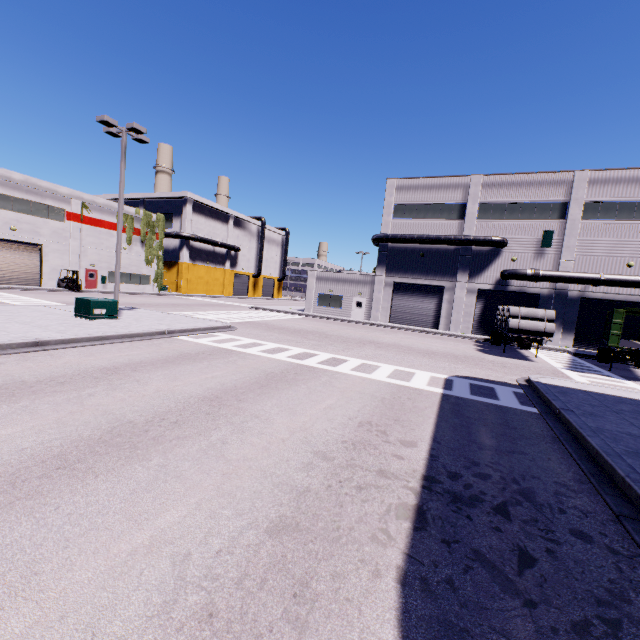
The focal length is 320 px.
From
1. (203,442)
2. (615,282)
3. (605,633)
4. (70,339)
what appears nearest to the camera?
(605,633)

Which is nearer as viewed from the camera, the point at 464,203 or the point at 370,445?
the point at 370,445

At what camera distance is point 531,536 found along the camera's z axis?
4.10 meters

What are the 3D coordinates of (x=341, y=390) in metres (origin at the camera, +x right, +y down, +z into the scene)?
(0.64, 2.08, 9.45)

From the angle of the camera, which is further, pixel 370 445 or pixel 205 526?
pixel 370 445

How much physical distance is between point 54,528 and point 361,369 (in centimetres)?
1004

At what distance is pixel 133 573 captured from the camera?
3.03m

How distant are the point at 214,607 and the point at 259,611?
15.5 inches

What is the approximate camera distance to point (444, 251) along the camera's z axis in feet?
104

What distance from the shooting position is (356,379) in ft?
35.7

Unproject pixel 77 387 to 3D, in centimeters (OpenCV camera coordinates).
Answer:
(-570, 159, 753)

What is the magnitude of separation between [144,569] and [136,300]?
34.4m

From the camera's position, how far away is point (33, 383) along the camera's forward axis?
295 inches

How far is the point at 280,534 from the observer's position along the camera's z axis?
3693 mm

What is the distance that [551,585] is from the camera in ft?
11.1

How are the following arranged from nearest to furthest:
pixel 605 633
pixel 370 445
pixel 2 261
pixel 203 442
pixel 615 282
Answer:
pixel 605 633 → pixel 203 442 → pixel 370 445 → pixel 615 282 → pixel 2 261

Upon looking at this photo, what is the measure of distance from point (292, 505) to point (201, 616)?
1636 millimetres

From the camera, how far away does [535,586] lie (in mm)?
3350

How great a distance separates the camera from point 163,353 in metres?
11.7

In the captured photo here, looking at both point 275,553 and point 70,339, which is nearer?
point 275,553

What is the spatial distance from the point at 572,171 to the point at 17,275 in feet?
174

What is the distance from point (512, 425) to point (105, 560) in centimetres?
849

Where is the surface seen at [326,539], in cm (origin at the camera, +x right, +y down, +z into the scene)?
(7, 253, 369)
